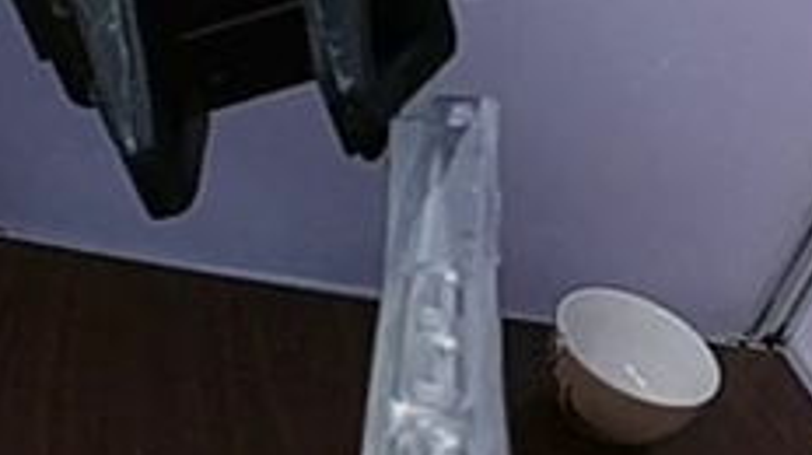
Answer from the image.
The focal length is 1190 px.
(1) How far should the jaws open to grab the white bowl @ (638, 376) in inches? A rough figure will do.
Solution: 4
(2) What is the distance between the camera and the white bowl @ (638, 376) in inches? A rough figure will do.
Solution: 30
